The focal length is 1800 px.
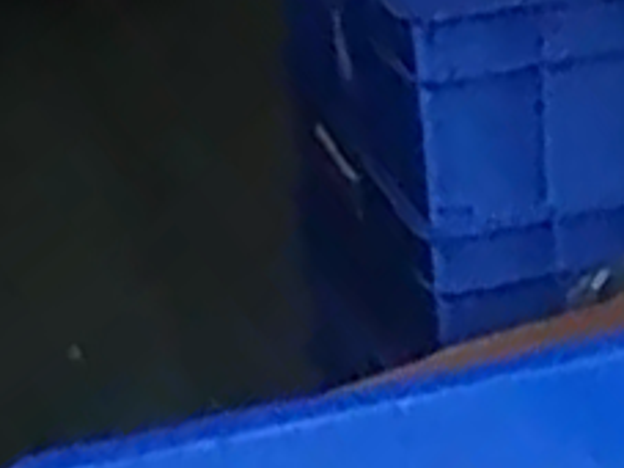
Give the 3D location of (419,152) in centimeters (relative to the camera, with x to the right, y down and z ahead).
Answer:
(6.3, -4.8, 106.6)

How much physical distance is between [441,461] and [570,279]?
0.345 metres

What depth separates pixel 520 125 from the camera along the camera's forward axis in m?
1.036

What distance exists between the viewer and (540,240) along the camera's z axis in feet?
3.531

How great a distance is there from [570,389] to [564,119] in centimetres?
30.6

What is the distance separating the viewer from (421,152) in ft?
3.468

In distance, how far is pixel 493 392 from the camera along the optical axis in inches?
29.73

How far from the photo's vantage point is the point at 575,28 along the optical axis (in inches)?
40.14

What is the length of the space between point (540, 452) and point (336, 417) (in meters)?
0.106

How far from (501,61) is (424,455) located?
330 mm

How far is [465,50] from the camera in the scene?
3.317 ft

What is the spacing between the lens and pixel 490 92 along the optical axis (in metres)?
1.031

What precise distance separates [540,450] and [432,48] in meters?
0.302

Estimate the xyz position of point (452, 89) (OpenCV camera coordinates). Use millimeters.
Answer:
(80, -82, 1022)

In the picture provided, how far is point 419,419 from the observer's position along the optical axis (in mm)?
747

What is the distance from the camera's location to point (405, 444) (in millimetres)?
748

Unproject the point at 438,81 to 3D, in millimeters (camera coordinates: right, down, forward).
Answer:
(72, -87, 1019)
